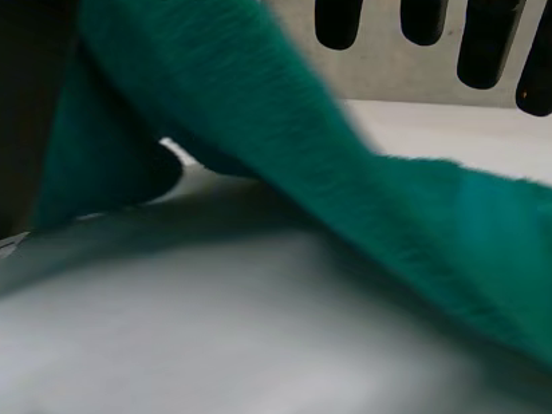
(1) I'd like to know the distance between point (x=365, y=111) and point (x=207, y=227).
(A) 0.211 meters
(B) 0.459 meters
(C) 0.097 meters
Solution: B
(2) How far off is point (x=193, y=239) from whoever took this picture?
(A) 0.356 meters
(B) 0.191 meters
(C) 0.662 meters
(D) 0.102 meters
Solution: A
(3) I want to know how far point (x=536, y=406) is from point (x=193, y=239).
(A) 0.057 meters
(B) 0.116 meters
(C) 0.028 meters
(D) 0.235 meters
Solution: D
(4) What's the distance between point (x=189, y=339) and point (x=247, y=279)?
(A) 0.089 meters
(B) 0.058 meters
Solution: B
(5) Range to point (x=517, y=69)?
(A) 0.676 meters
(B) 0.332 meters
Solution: A
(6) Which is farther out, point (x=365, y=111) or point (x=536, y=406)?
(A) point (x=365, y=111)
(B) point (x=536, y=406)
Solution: A
